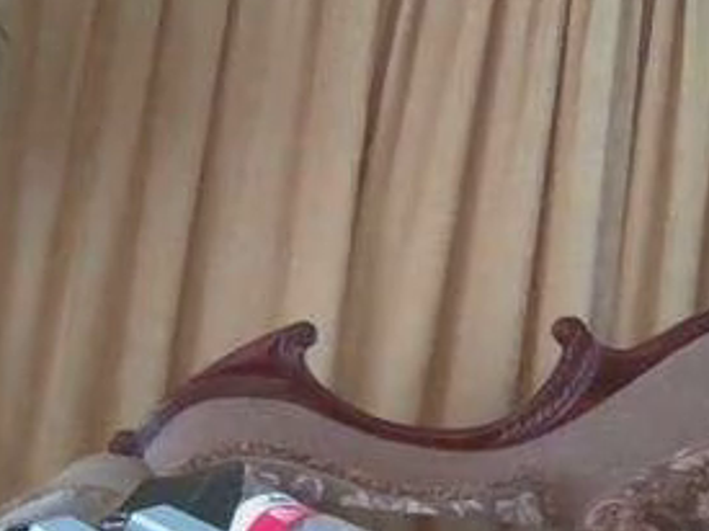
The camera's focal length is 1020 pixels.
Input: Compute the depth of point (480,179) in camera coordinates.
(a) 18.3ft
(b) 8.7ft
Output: b
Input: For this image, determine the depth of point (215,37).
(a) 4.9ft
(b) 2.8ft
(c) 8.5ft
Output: c
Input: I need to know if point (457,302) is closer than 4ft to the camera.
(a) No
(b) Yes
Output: a
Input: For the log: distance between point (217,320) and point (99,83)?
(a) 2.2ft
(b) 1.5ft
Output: a
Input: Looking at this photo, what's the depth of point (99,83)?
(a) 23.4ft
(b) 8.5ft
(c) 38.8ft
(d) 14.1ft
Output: b
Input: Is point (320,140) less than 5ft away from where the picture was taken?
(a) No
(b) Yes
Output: a
